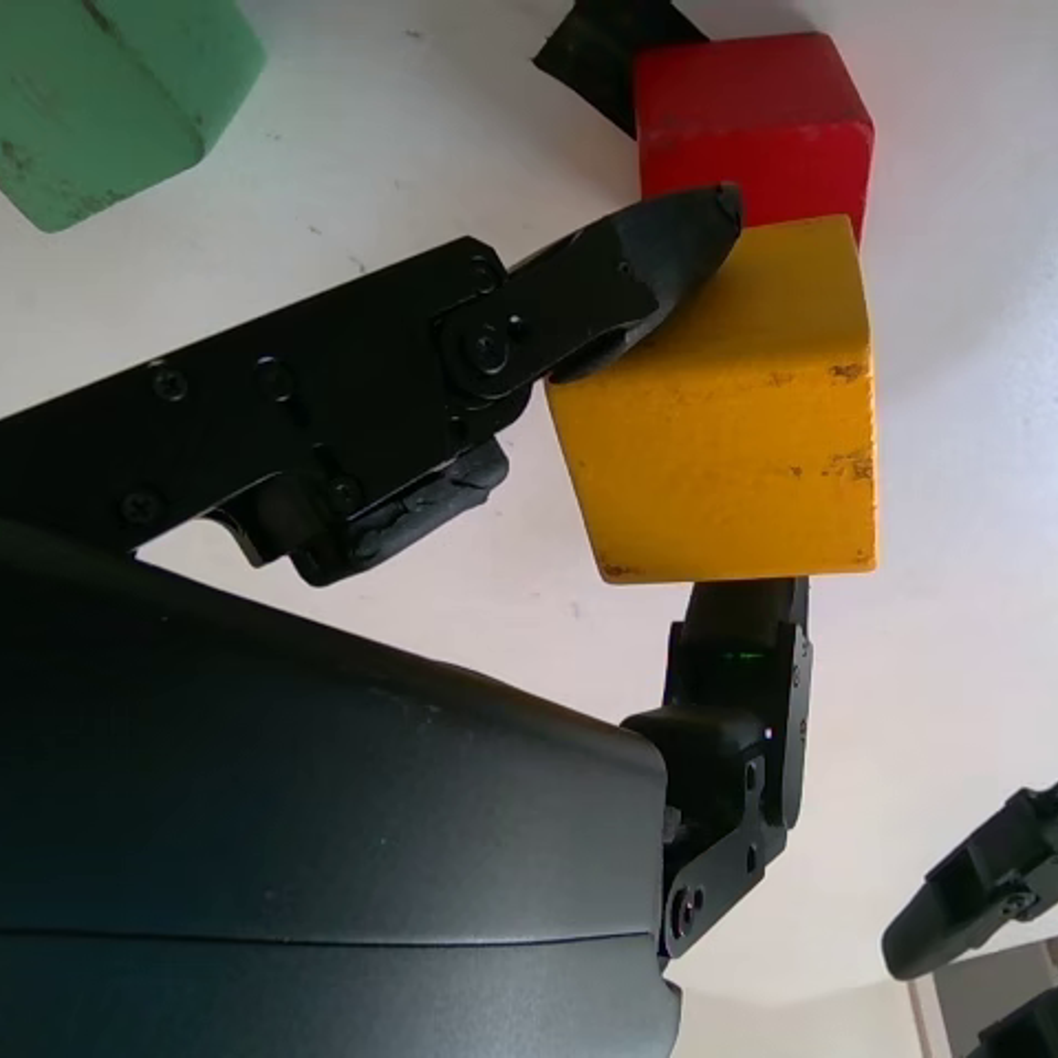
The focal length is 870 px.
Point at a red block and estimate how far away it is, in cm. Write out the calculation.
Position in the image: (752, 131)
Edges: (638, 139), (873, 139)
Apparent span = 873 − 638 = 235 px
Physical span ≈ 4.5 cm
Distance from the camera = focal length × physical span / apparent span = 870 × 4.5 / 235 = 16.7 cm
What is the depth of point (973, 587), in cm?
34.6
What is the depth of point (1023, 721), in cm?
42.0
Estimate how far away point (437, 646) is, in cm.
38.7
